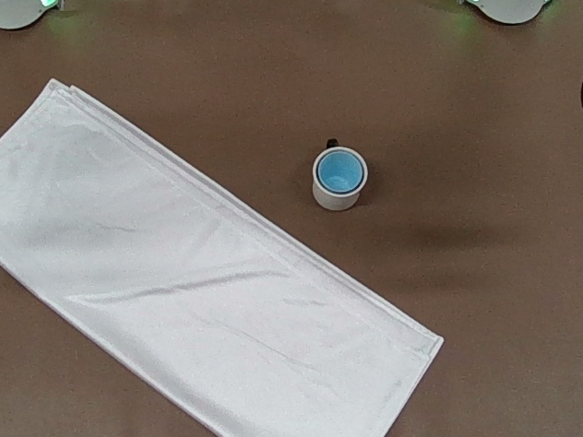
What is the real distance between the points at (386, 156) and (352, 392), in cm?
44.0
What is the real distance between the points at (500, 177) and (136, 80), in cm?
73.4
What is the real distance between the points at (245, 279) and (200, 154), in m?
0.265
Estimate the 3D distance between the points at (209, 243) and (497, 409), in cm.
55.9
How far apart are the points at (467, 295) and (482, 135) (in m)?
0.318
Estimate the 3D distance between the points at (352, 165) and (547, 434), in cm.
54.1
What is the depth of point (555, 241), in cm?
109.6
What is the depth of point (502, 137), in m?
1.166
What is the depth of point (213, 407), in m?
0.998
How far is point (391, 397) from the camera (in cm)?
98.9
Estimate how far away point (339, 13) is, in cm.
126.2
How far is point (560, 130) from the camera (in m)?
1.170
